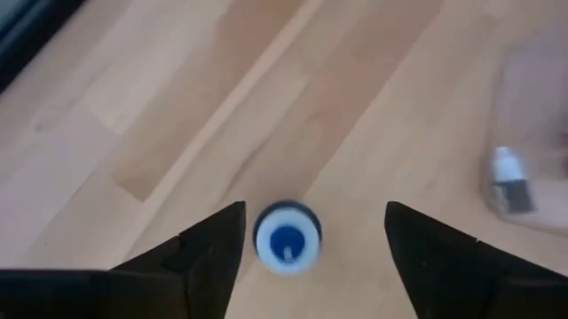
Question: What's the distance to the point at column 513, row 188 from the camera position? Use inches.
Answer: roughly 8.4 in

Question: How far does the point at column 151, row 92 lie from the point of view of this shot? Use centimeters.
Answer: roughly 21.4 cm

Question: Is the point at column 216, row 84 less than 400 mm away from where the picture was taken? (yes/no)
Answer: yes

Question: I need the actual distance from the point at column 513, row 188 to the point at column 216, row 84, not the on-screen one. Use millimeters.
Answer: roughly 238 mm

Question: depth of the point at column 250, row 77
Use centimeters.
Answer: roughly 22.0 cm

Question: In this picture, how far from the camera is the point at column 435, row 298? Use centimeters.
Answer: roughly 7.2 cm

